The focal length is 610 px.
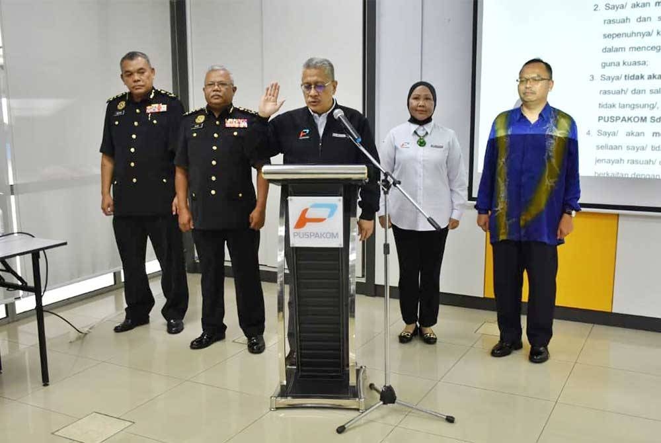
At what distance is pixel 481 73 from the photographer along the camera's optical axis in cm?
420

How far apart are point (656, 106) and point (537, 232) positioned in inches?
50.9

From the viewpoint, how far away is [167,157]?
3852 millimetres

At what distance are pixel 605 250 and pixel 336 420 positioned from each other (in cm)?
230

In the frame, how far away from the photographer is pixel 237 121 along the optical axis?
3398mm

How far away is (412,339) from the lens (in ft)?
12.5

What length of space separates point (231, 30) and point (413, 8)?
1654 mm

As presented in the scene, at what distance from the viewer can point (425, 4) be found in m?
4.34

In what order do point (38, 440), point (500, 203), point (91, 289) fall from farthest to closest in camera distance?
point (91, 289)
point (500, 203)
point (38, 440)

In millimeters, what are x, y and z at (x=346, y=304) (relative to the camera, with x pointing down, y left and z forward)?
(384, -75, 2805)

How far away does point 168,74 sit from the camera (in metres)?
5.41

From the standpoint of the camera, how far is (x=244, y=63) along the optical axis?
5.16 meters

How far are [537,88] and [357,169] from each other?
4.16ft

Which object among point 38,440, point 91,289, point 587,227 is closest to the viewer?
point 38,440

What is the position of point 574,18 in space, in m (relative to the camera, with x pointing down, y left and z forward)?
(-1.32, -1.59, 3.94)

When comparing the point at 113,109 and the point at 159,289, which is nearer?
the point at 113,109

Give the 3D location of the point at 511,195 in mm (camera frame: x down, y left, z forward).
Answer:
(-143, -995, 3322)

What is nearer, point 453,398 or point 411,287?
point 453,398

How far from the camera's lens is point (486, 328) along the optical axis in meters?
4.06

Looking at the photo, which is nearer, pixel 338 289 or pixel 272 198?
pixel 338 289

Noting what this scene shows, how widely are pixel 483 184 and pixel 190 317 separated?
88.5 inches

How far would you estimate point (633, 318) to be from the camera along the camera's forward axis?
402 centimetres

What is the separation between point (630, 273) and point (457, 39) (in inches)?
77.7
